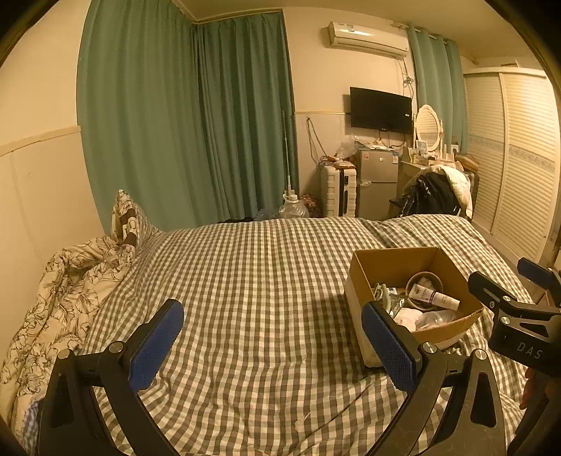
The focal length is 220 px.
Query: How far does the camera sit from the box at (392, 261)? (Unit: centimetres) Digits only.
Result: 36.8
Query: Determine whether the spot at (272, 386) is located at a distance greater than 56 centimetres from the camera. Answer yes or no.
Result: no
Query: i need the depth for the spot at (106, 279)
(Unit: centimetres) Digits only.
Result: 40.6
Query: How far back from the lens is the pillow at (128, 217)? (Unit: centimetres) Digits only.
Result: 52.1
